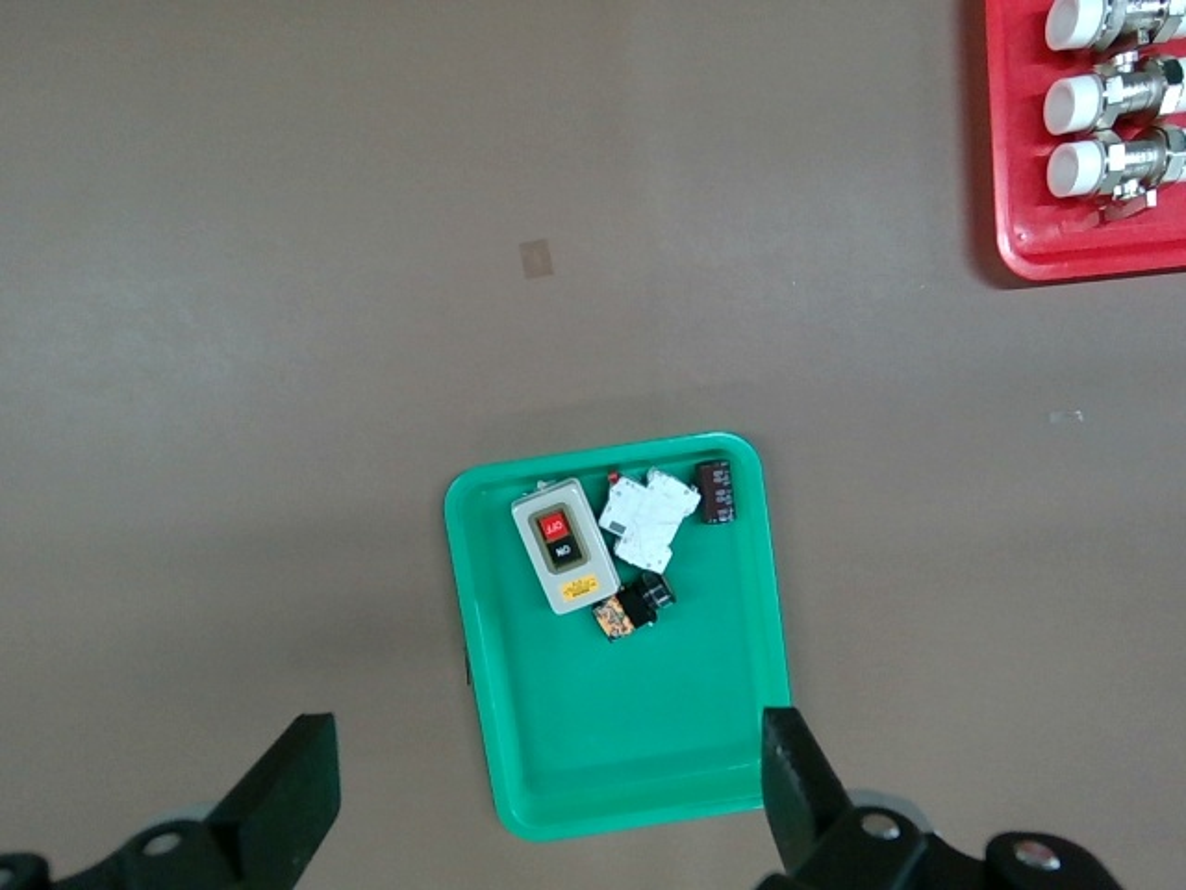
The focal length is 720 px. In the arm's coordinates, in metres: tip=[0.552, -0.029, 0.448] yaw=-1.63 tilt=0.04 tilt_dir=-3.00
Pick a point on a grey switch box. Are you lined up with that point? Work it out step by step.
Grey switch box: pixel (562, 546)
Where the gripper would land: (583, 463)
Offset right in the image ≈ -0.016 m
Offset up in the image ≈ -0.060 m
Image right, in the arm's axes = (cos(yaw), sin(yaw)) = (cos(-1.63), sin(-1.63)) = (-0.059, -0.998)
Image up, in the arm's axes = (-sin(yaw), cos(yaw)) = (0.998, -0.059)
Move = offset right × image right + offset up × image up = -0.016 × (-0.059, -0.998) + (-0.060) × (0.998, -0.059) = (-0.059, 0.020) m
New position = tip + move = (0.552, -0.029) + (-0.059, 0.020) = (0.493, -0.009) m
Distance to move = √((-0.059)² + 0.020²) = 0.062 m
Lined up (within 0.02 m)? 0.062 ≥ 0.02, so no
